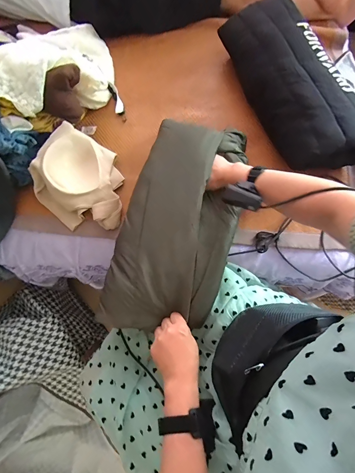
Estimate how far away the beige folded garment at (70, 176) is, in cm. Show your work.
Endpoints: (72, 125), (72, 231)
True span ≈ 25.0 cm
Span in the image = 231 - 125 = 106 px
Focal length ≈ 260 px
Depth = focal length × true span / span in the image = 260 × 25.0 / 106 = 61.3 cm
